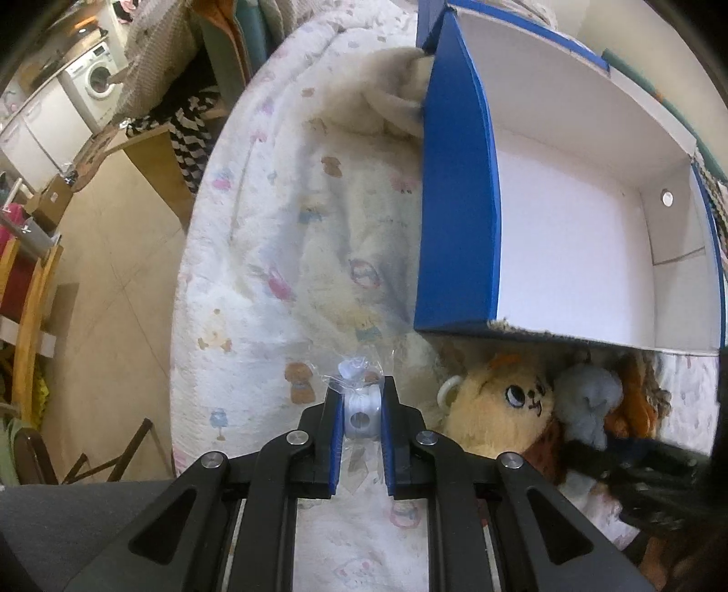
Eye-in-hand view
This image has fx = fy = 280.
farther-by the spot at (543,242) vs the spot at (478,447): 3 inches.
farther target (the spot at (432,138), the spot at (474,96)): The spot at (432,138).
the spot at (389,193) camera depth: 9 inches.
